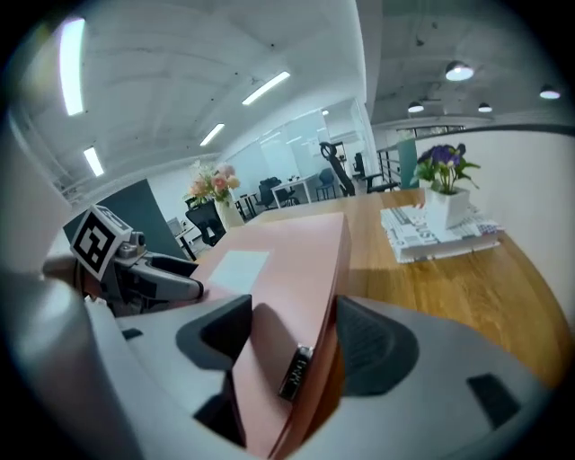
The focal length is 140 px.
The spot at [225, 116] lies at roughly 328 cm from the camera.
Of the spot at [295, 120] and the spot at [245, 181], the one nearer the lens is the spot at [295, 120].
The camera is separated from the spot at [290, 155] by 368 cm.
